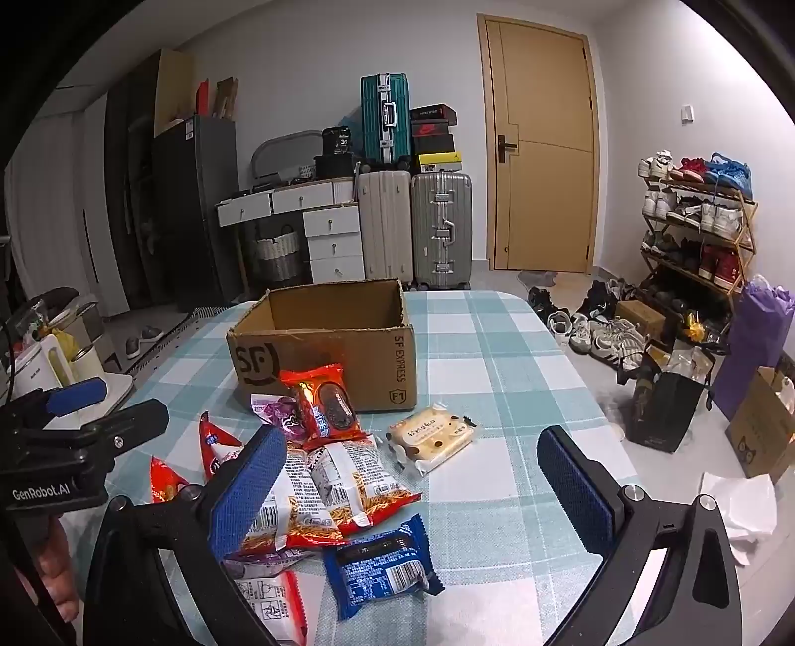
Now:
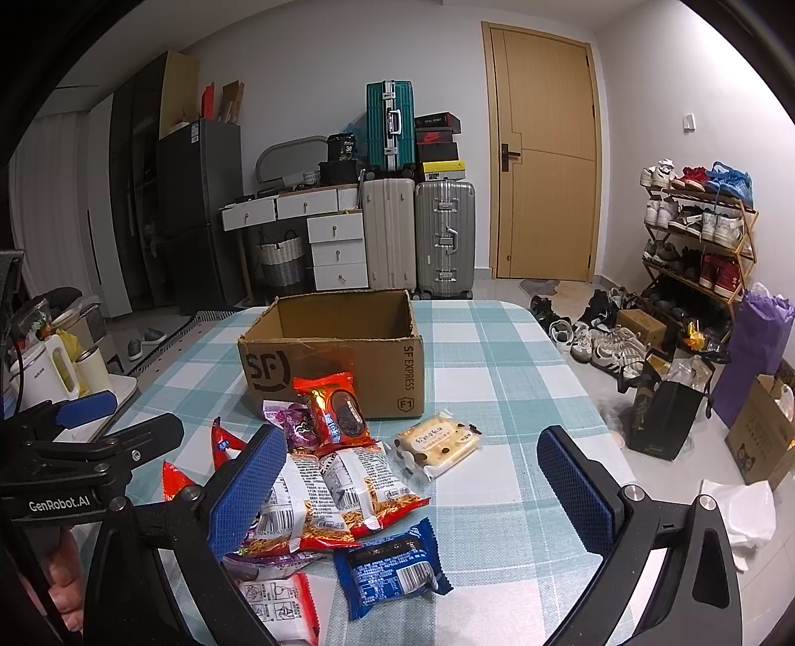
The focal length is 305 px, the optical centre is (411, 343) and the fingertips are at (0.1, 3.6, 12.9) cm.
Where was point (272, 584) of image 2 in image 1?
[259, 582]
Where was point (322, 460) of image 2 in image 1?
[311, 455]
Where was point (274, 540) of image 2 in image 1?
[258, 538]
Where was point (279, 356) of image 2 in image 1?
[268, 348]
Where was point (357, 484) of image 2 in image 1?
[345, 479]
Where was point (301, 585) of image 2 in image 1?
[289, 584]
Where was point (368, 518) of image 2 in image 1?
[357, 514]
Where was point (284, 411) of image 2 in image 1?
[272, 404]
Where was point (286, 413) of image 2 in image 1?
[274, 406]
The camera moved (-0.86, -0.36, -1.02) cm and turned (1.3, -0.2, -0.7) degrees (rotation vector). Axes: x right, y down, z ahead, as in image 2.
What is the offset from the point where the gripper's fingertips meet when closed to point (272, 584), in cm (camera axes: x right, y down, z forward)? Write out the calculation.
Same point in image 1: (259, 582)
Lens distortion: too large to triangulate
Depth ≈ 15.9 cm
Right of the camera ≈ -10.6 cm
Down from the camera ≈ 18.3 cm
Offset = (right, down, depth) - fingertips = (-10.6, 18.3, 15.9) - (0.1, 3.6, 12.9) = (-10.7, 14.7, 3.0) cm
Would closing now pinch that exact spot? no
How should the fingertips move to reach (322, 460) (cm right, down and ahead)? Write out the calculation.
Same point in image 1: (311, 455)
Lens distortion: too large to triangulate
Depth ≈ 26.8 cm
Right of the camera ≈ -8.5 cm
Down from the camera ≈ 11.2 cm
Offset = (right, down, depth) - fingertips = (-8.5, 11.2, 26.8) - (0.1, 3.6, 12.9) = (-8.6, 7.6, 13.9) cm
Would closing now pinch that exact spot? no
